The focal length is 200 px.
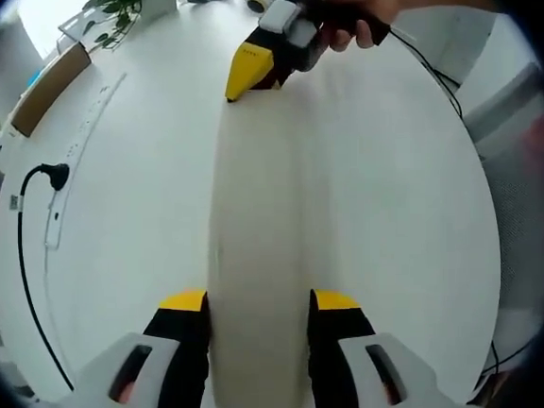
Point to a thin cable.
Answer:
[432,68]

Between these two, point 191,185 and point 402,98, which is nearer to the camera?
point 191,185

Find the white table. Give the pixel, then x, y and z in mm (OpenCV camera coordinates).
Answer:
[397, 208], at (105, 4, 143)

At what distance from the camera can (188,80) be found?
0.192 m

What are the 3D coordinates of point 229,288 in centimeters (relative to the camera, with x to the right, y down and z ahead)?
(-2.2, 4.4, 9.6)

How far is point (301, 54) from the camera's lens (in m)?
0.122

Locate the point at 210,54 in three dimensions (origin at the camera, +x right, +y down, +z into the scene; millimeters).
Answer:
(-87, -213, 215)

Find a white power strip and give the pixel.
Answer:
[76,151]

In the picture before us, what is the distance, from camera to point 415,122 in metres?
0.179

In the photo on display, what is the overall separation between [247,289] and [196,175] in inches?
3.86

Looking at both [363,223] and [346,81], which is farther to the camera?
[346,81]

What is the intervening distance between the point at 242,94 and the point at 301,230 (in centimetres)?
11.1

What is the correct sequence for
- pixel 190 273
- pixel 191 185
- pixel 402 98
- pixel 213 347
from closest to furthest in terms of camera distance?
1. pixel 213 347
2. pixel 190 273
3. pixel 191 185
4. pixel 402 98

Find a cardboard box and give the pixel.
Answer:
[52,90]

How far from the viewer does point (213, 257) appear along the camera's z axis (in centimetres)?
10.3

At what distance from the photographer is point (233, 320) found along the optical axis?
0.090m

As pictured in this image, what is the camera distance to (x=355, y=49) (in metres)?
0.232

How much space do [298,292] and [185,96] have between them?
21.4 cm

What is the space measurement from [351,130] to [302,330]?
16.6 centimetres

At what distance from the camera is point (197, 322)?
0.075 metres

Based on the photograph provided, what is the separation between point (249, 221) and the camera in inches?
4.23
